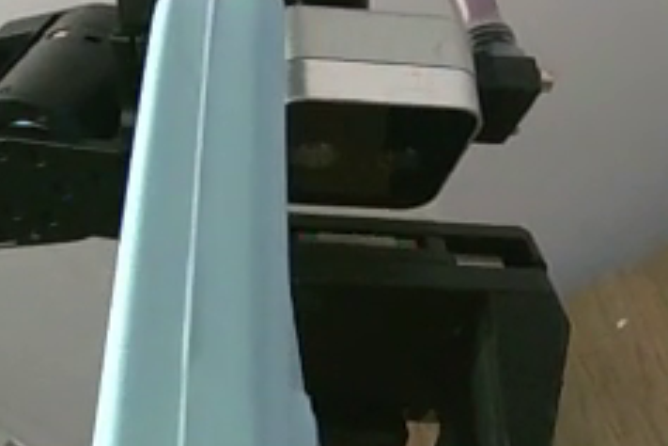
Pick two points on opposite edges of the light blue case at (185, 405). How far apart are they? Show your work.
Real size ≈ 1.4 cm
Opposite edges: (100, 405), (308, 405)
Size in pixels = 308 - 100 = 208 px
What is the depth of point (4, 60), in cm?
38.6
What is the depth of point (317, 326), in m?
0.262
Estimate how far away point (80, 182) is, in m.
0.346
